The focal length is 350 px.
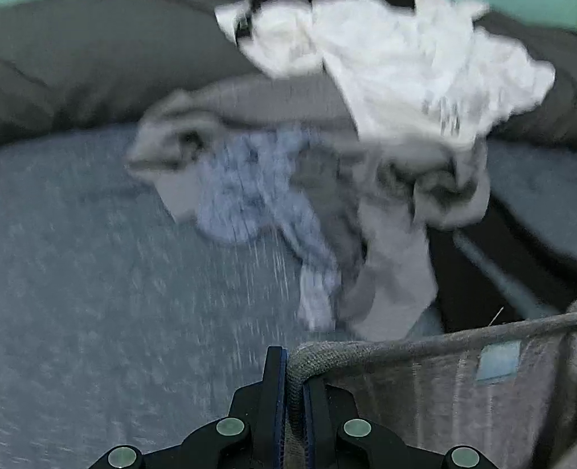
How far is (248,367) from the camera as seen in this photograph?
0.27 meters

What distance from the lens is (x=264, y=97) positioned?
439 millimetres

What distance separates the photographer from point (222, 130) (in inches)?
17.25

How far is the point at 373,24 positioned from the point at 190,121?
30.7cm

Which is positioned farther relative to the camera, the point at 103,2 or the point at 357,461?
the point at 103,2

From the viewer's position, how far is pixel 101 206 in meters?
0.37

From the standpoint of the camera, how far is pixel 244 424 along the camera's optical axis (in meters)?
0.07

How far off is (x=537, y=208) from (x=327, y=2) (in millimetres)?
466

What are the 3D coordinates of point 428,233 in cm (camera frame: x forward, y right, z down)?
(37.9, 15.9, -0.3)

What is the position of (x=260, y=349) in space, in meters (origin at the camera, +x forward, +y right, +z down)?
(0.287, -0.024, 0.098)

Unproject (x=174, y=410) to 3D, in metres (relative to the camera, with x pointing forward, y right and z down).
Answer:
(0.240, -0.090, 0.136)

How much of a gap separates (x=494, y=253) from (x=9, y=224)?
23.94 inches

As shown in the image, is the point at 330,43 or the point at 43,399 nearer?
the point at 43,399

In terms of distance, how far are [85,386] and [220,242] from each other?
7.65 inches

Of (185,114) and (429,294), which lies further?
(185,114)

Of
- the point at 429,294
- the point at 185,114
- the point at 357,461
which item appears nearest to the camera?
the point at 357,461

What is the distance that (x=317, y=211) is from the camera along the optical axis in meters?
0.32

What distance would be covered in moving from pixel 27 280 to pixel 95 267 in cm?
8.5

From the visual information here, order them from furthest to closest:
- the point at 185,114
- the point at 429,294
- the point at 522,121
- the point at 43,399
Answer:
1. the point at 522,121
2. the point at 185,114
3. the point at 429,294
4. the point at 43,399

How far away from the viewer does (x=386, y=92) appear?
15.99 inches

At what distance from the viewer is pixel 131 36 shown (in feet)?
1.37

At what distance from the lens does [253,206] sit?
0.37 meters

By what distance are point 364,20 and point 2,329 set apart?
60.7 centimetres
